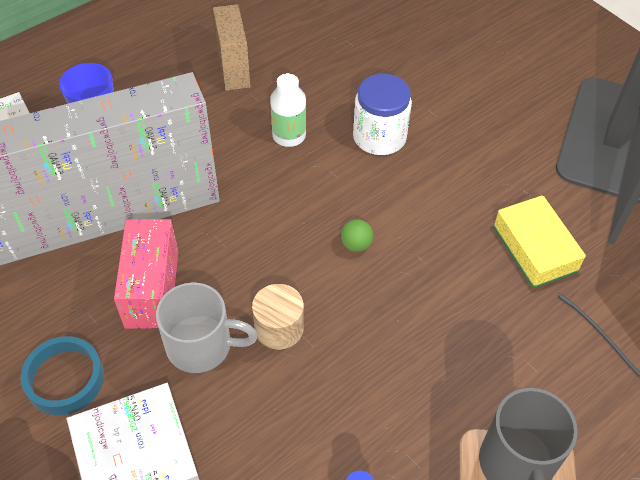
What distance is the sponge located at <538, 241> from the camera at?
roughly 107.3 cm
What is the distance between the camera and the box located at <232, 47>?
roughly 121.2 cm
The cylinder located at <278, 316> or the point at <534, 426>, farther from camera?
the cylinder located at <278, 316>
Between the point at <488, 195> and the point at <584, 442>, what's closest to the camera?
the point at <584, 442>
